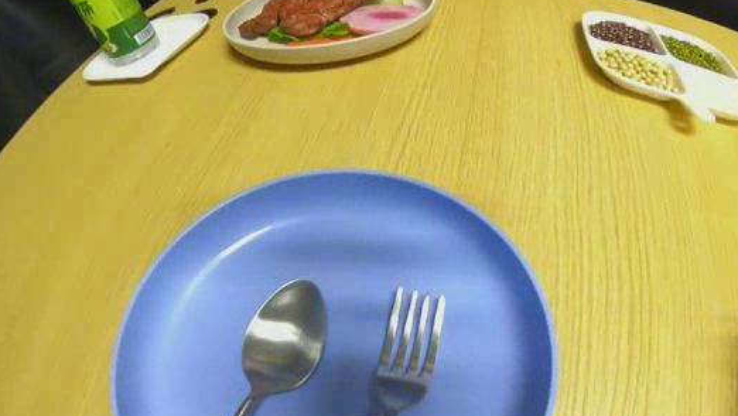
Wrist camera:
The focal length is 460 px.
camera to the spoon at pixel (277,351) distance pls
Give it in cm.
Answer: 19.9
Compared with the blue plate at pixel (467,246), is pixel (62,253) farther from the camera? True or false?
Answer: true
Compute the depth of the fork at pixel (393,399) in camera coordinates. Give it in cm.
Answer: 17.9
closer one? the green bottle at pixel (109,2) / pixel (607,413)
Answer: pixel (607,413)
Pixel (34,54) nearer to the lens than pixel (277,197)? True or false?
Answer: false
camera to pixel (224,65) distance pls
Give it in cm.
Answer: 41.6
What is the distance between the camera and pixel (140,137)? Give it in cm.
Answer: 35.9
